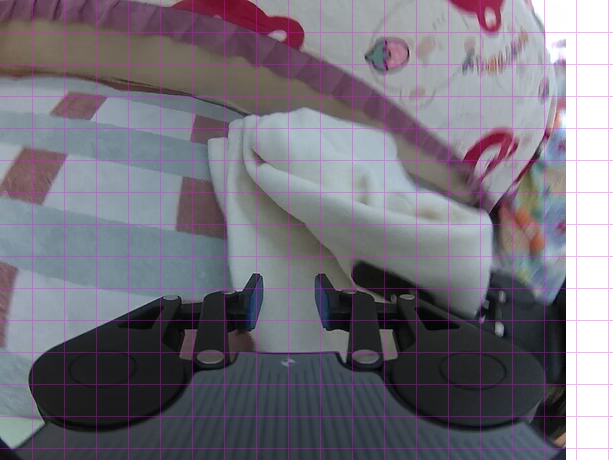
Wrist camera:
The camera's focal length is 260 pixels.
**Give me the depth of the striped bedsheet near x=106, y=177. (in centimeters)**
about 23.8 cm

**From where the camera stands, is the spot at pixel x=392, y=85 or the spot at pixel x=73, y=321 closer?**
the spot at pixel x=73, y=321

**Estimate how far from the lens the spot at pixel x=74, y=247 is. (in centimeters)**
about 18.4 cm

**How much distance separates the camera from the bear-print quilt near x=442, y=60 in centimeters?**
about 32.3 cm

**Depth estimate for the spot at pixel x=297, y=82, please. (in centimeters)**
about 33.8 cm

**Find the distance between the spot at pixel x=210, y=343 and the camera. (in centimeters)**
about 6.8 cm

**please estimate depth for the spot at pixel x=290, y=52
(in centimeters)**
about 30.0 cm

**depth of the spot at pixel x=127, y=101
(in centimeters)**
about 30.9 cm

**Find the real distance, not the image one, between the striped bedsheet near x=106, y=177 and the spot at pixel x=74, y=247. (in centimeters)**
about 9.1 cm

